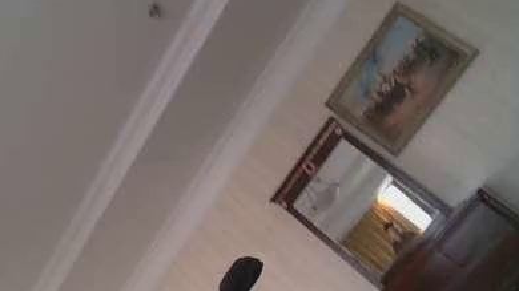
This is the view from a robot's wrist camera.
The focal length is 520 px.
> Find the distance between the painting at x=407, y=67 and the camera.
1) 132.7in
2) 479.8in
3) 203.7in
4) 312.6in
1) 132.7in
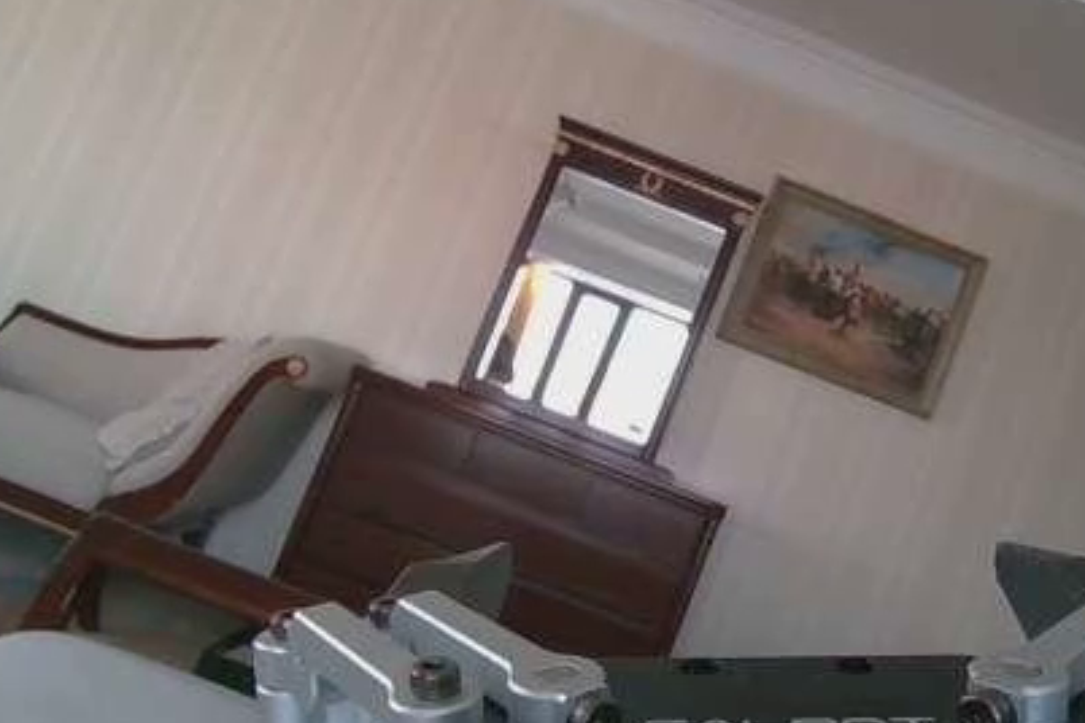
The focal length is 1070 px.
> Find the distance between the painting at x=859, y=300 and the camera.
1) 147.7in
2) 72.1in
1) 147.7in
